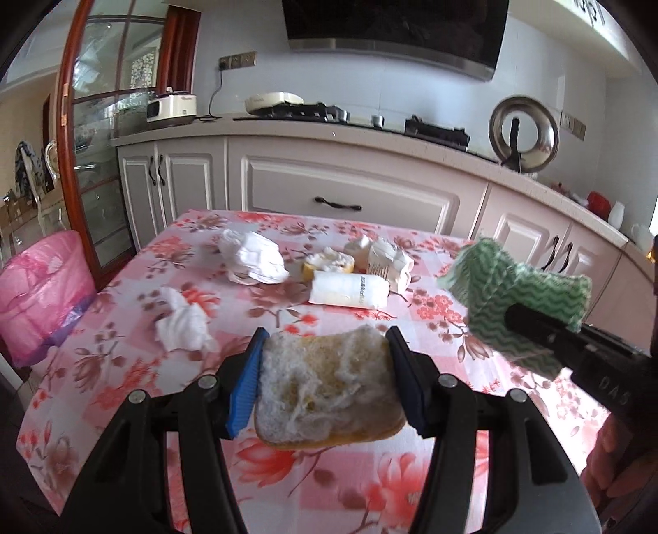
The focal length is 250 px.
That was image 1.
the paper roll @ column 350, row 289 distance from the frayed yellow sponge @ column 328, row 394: 8 in
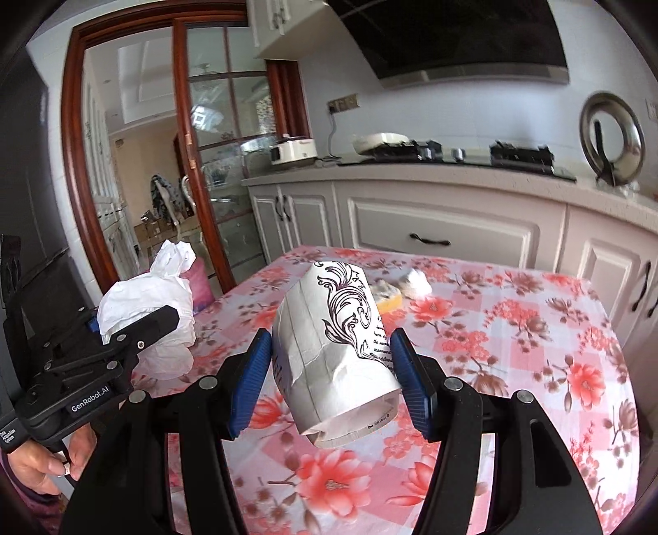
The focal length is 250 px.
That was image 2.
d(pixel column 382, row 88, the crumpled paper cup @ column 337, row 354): 55 in
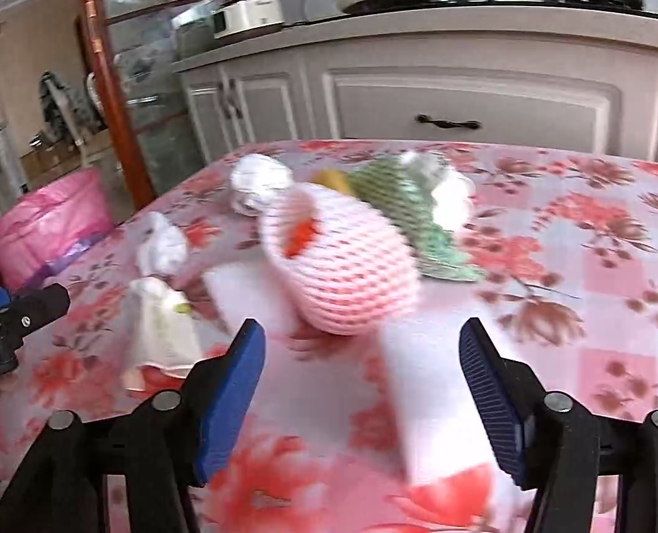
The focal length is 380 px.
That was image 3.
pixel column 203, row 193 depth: 20 in
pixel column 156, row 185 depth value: 60 in
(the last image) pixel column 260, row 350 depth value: 5 in
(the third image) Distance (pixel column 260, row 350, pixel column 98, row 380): 9 in
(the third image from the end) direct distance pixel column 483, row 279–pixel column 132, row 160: 50 in
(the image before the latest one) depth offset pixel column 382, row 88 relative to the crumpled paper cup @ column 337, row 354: 38 in
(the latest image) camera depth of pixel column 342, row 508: 6 in
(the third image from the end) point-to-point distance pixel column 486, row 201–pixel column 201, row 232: 25 in
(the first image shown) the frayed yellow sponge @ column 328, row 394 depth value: 4 in
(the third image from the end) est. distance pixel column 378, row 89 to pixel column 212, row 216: 36 in
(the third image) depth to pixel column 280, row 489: 7 in
